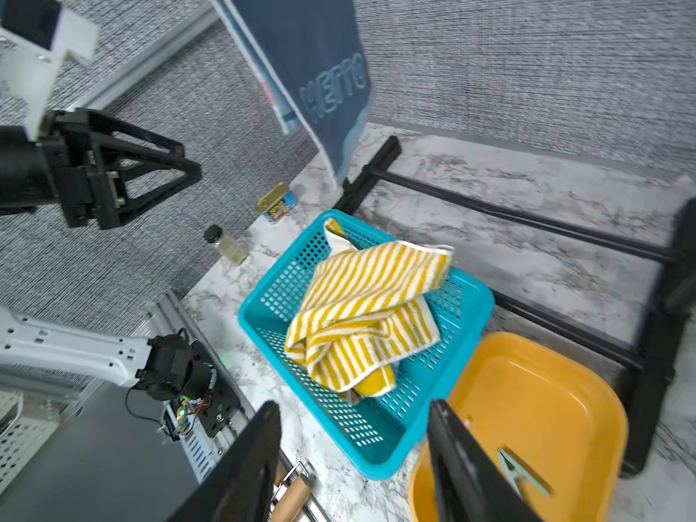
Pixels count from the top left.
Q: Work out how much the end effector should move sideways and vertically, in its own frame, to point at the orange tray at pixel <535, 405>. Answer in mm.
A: Right: 236 mm, down: 251 mm
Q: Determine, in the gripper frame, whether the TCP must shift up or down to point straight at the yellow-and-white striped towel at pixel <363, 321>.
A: Down
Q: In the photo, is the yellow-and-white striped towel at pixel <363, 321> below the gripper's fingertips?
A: No
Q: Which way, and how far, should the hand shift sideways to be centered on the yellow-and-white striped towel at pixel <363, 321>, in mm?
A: Right: 11 mm
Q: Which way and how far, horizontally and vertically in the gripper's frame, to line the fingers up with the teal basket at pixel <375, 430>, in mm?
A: Right: 27 mm, down: 307 mm
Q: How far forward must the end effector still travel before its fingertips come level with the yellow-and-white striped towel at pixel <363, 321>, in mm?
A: 300 mm
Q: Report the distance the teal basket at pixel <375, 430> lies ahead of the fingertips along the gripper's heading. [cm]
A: 20.4 cm
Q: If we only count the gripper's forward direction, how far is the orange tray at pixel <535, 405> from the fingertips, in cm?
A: 20.0 cm
